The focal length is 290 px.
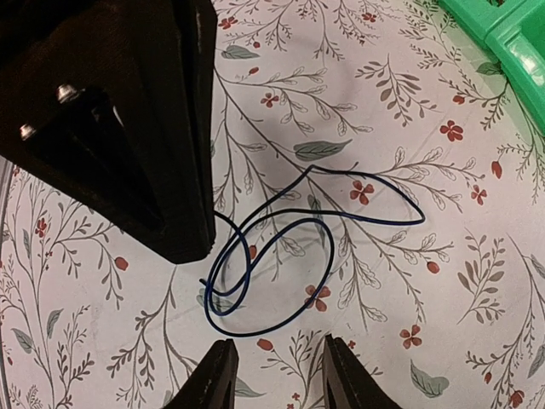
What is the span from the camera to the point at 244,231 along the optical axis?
0.520 ft

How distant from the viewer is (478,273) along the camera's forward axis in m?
0.131

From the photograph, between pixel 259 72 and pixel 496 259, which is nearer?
pixel 496 259

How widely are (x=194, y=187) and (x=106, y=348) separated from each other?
0.472ft

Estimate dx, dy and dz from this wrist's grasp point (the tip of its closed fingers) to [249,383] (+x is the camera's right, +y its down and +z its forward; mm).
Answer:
(-14, 41, 36)

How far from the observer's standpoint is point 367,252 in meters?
0.145

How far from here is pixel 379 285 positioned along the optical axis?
0.139m

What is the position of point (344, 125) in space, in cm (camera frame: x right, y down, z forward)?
(4.4, -4.8, 17.3)

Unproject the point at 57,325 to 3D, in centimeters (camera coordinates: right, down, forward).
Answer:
(-15.2, 8.6, 15.3)

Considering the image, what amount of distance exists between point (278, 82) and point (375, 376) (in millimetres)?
192

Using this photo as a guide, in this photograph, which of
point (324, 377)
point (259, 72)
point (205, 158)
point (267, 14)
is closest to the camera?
point (205, 158)

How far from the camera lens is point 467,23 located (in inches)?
6.42

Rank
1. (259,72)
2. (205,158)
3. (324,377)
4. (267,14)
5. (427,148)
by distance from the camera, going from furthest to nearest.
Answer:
(267,14) > (259,72) > (427,148) > (324,377) > (205,158)

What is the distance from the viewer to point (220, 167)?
17.5cm

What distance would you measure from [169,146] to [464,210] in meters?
0.158

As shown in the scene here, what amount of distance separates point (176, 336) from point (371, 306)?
10.6 cm

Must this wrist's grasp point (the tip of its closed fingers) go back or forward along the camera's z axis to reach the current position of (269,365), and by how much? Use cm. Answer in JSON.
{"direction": "forward", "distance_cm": 3.9}

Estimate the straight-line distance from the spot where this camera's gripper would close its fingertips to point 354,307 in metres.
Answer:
0.059

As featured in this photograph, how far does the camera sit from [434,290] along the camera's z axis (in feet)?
0.435

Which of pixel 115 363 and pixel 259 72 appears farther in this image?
pixel 259 72

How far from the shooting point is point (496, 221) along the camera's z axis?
138 millimetres

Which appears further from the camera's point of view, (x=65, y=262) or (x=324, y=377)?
(x=65, y=262)

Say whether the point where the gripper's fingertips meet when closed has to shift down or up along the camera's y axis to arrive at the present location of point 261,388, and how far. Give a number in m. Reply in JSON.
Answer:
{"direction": "down", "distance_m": 0.043}

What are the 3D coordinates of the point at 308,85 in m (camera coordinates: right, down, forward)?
(0.024, -0.080, 0.188)

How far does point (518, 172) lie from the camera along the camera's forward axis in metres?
0.145

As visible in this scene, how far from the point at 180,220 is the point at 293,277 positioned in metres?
0.084
